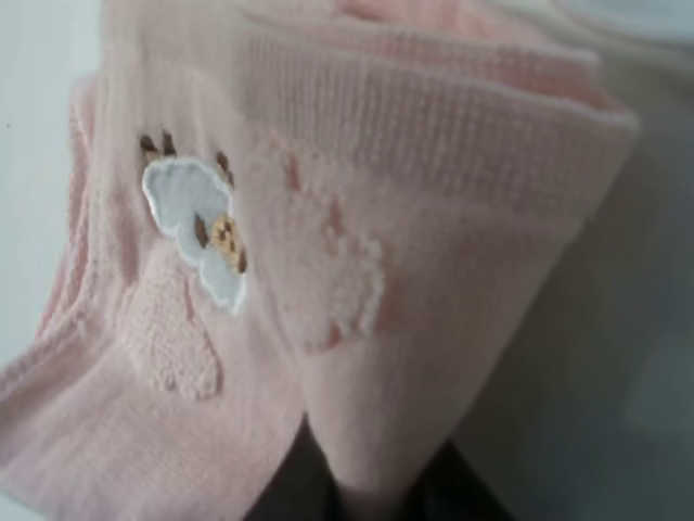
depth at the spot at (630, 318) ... 9.9 centimeters
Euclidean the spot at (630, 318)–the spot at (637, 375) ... 0.8 centimeters
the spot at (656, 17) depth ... 9.3 centimeters
